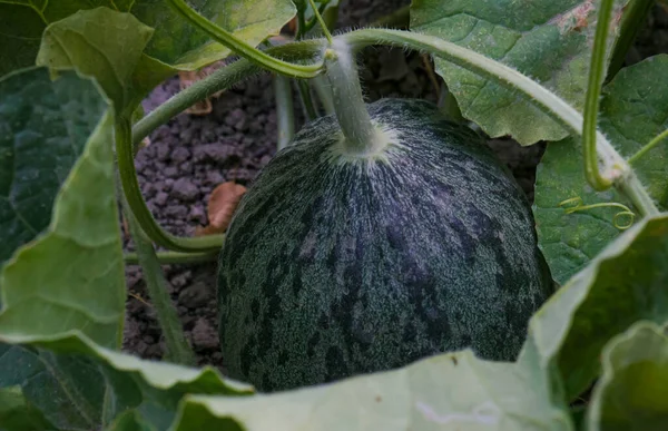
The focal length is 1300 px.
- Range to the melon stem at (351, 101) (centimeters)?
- 58.4cm
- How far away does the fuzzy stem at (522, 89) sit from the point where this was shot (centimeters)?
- 55.4cm
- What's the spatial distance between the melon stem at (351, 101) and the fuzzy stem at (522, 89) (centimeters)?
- 7.9cm
